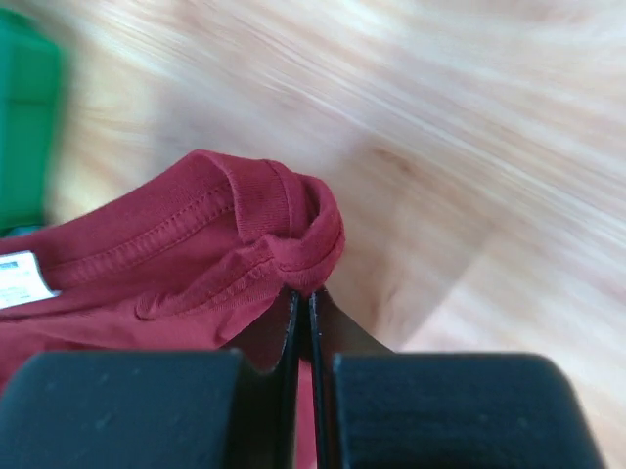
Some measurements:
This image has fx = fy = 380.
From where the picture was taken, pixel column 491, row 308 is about 0.213 meters away.
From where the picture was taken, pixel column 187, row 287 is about 0.147 meters away.
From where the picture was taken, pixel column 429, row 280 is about 0.226 meters away.
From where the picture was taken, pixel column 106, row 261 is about 0.146 meters away.
